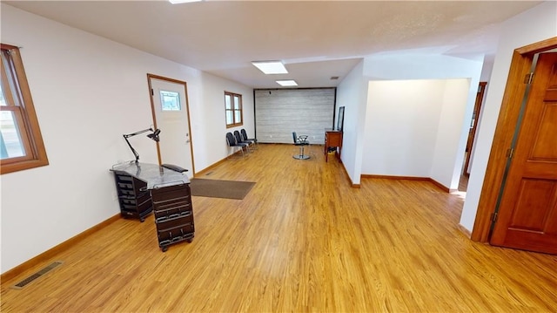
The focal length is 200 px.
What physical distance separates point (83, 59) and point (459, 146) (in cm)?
567

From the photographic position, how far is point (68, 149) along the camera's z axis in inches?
87.7

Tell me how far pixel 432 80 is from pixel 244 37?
3.71 m

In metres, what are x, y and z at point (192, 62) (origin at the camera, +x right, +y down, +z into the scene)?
(-1.64, -1.80, 3.84)

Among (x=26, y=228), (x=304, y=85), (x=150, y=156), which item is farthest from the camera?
(x=304, y=85)

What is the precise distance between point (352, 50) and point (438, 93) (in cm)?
223

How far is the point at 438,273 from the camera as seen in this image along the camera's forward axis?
1.88 m

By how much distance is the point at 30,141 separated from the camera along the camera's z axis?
6.40ft

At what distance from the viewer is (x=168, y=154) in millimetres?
3834

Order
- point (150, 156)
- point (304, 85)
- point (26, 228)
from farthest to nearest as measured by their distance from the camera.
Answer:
point (304, 85) → point (150, 156) → point (26, 228)

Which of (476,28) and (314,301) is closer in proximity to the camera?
(314,301)

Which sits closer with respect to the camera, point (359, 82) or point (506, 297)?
point (506, 297)

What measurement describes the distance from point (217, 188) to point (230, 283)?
2.38m

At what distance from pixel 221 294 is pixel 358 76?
4.05 metres

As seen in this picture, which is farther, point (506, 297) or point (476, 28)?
point (476, 28)

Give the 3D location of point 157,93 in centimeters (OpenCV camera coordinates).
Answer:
(-210, -109, 349)

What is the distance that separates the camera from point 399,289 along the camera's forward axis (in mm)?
1719

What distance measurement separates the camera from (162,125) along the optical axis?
3629 millimetres

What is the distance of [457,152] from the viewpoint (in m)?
3.57

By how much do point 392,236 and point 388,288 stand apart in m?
0.85

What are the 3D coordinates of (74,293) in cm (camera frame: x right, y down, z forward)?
(-173, 116, 170)

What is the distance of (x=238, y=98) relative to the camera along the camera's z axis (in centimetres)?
730

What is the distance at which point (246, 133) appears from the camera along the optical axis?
8.02 metres
